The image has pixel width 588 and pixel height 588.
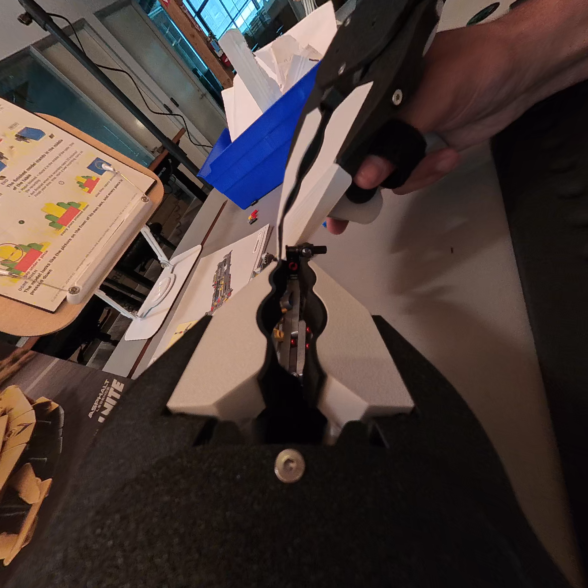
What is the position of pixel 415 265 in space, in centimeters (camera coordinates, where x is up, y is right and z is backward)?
(2.3, 9.5, -19.2)

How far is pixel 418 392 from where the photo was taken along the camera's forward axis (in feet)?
0.224

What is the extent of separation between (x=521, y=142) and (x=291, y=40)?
0.364 meters

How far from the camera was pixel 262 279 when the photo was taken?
11.7 centimetres

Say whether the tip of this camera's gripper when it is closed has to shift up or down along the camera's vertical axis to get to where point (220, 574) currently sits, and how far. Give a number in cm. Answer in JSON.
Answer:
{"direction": "down", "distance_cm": 5.7}

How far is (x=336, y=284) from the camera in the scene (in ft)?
0.369

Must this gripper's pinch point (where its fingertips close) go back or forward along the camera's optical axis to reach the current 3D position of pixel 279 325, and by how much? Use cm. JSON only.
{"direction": "forward", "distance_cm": 8.0}

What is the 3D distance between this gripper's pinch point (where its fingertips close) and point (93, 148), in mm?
518

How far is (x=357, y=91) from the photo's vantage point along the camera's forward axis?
128 millimetres

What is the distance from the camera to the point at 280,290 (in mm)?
121

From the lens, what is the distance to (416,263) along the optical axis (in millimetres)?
192

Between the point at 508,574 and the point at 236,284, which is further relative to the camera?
the point at 236,284

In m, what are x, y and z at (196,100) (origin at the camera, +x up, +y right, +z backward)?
(3.761, -1.906, -4.806)

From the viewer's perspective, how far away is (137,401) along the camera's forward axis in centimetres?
6.6

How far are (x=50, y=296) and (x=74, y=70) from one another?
192.76 inches

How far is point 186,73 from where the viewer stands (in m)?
4.724

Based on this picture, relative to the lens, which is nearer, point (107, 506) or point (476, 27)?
point (107, 506)

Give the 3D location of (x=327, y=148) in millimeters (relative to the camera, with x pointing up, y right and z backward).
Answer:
(80, 18, -135)

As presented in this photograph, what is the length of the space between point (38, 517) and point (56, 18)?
5514 millimetres

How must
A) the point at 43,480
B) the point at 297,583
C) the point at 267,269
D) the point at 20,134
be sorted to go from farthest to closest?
the point at 20,134, the point at 43,480, the point at 267,269, the point at 297,583

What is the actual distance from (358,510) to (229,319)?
0.068 m

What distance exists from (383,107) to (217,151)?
49.2 centimetres

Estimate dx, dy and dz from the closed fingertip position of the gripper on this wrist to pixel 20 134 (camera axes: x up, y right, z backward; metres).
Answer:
(0.238, -0.434, -0.239)

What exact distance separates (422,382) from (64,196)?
54.9 cm

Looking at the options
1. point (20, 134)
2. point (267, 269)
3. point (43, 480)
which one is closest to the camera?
point (267, 269)

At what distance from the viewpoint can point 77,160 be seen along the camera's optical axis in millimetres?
420

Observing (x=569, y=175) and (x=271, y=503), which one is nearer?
(x=271, y=503)
